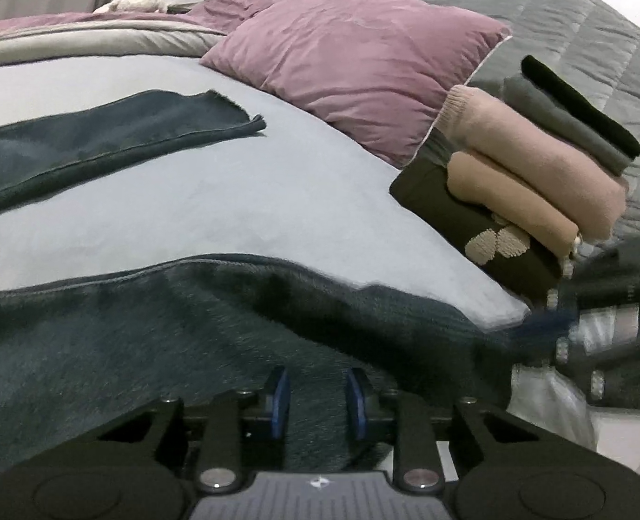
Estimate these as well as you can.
Operator: Please determine how far apart the spot at (484, 68) and the spot at (235, 269) are. [m] No need to be exact.
Robot: roughly 0.70 m
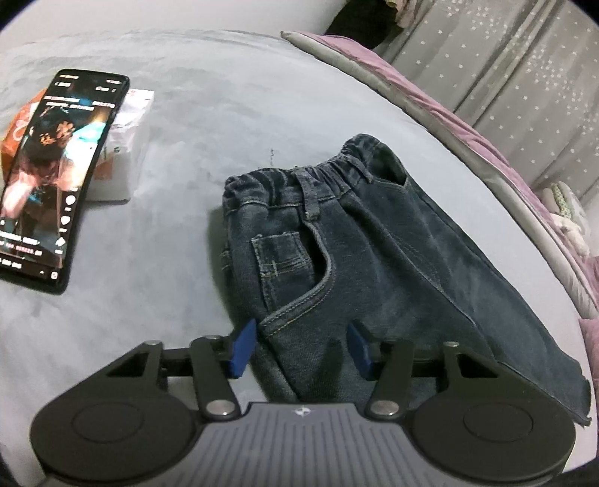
Operator: Please determine how far apart the spot at (441, 291) and the spot at (255, 296) are. [m] No need to be exact.
Robot: roughly 0.18 m
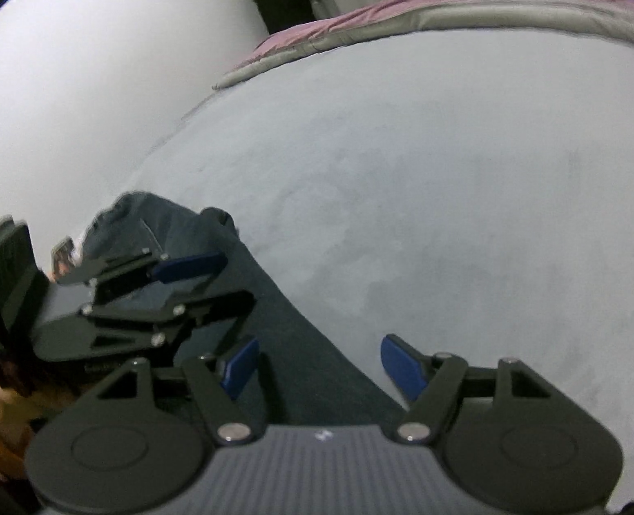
Operator: Please determine how far apart the spot at (269, 393) and the spot at (463, 134) are. [m] No need to be exact.
Robot: roughly 0.29 m
